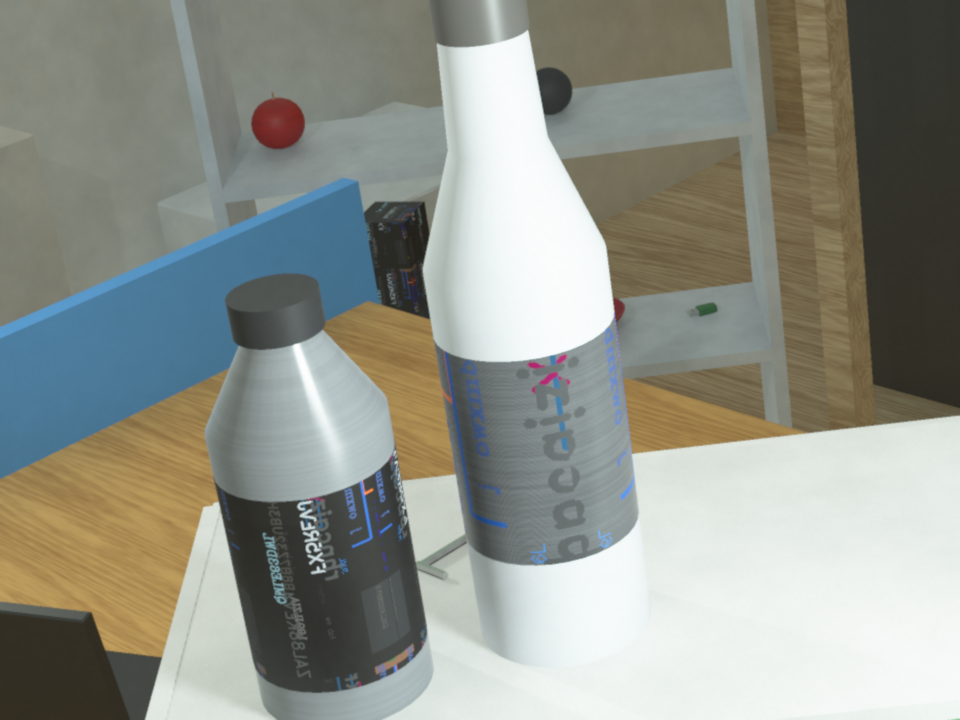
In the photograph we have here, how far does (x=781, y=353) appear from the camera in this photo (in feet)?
8.217

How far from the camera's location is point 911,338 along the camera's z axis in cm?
355.5

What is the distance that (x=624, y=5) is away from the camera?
14.557ft

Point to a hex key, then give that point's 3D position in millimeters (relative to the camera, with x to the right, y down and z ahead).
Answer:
(439,555), at (-15, 73, 810)

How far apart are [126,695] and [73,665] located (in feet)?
1.055

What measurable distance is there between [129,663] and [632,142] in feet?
3.857

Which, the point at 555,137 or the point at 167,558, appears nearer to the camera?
the point at 167,558

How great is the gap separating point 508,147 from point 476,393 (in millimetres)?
81

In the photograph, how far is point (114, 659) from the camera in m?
1.387

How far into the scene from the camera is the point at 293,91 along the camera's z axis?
12.707ft

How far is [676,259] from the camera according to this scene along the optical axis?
4.284 meters

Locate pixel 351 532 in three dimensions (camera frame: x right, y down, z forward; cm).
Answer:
(-4.1, 5.5, 69.0)

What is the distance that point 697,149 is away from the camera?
15.407ft

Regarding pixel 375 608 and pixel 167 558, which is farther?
pixel 167 558

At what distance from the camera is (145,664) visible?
4.516ft

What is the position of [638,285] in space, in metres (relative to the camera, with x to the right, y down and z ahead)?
(0.307, -0.144, 4.192)

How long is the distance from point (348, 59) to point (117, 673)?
8.801ft

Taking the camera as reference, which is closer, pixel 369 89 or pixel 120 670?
pixel 120 670
